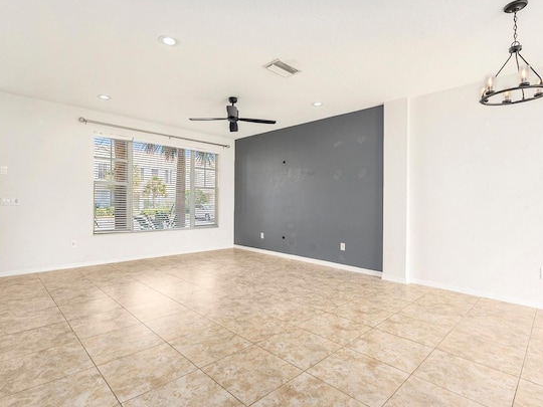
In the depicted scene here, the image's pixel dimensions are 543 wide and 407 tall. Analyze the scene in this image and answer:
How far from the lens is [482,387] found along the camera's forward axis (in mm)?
1854

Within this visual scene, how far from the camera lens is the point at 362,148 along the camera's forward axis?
4.84m

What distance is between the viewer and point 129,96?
4.23m

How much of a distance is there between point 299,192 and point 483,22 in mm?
3799

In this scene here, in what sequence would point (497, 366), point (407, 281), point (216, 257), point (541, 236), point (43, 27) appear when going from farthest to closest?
point (216, 257), point (407, 281), point (541, 236), point (43, 27), point (497, 366)

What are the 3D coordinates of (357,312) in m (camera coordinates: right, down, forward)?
(0.92, 1.17, 3.09)

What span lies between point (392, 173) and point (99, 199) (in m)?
5.06

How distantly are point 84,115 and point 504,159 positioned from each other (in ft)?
20.6

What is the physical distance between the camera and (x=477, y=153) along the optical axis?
371cm

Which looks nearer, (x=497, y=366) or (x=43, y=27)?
(x=497, y=366)

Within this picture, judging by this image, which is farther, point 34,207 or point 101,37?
point 34,207

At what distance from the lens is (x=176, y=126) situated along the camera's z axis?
19.4 feet

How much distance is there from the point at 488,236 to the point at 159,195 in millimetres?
5570

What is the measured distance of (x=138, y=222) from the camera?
5.57 metres

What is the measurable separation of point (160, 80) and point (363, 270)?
419 centimetres

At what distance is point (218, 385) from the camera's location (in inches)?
70.8

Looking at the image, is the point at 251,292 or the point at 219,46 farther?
the point at 251,292

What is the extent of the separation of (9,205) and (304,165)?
490cm

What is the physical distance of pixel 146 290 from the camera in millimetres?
3653

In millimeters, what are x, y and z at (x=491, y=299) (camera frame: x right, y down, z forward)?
(2694, 1186, 3554)

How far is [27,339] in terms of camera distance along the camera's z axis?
7.66 ft

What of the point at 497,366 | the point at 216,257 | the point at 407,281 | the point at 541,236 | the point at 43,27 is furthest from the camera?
the point at 216,257

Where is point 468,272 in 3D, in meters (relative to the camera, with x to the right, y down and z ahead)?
(2.58, 0.91, 3.79)
